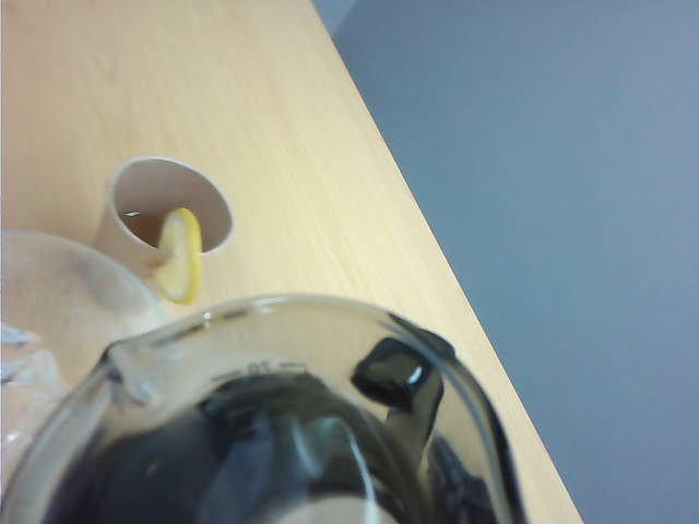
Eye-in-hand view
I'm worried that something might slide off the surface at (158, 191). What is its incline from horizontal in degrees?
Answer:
87
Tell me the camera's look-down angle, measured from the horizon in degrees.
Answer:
37
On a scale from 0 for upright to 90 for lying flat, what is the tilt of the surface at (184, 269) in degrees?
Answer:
0
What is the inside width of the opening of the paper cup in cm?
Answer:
7.0
